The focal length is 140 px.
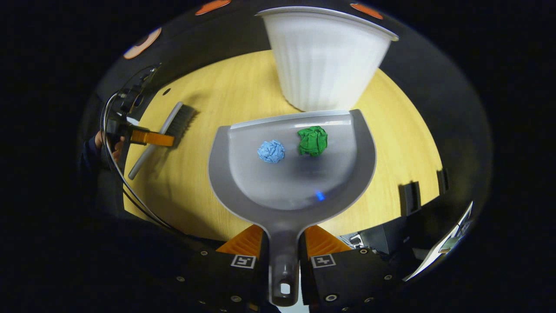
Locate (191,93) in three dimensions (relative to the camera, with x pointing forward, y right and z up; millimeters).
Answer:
(366, -310, 267)

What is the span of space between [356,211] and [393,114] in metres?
0.28

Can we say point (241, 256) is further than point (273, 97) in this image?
No

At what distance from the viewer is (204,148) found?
27.5 cm

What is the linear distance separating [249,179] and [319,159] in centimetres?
10.4

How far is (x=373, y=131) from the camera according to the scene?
23.7cm

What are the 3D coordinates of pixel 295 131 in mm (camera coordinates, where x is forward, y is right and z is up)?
(203, 24, 47)

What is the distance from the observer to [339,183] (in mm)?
165

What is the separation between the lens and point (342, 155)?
177 millimetres

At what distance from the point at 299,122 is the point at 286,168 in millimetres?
79

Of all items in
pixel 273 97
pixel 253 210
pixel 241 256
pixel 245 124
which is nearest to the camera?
pixel 241 256

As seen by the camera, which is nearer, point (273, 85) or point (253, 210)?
point (253, 210)

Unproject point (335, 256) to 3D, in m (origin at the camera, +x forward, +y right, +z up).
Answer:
(0.062, 0.036, -0.069)

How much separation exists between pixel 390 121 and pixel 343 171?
0.22 meters

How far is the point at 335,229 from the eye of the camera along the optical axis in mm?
194

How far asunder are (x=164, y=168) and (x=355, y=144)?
42.5 cm

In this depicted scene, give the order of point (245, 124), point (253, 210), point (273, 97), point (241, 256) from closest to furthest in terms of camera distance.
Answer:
point (241, 256)
point (253, 210)
point (245, 124)
point (273, 97)

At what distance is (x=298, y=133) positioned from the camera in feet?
0.65

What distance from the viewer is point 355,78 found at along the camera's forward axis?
13.5 cm

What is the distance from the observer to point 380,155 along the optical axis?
8.67 inches

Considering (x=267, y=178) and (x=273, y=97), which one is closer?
(x=267, y=178)

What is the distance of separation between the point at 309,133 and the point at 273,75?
0.909 ft

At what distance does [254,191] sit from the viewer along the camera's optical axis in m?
0.18
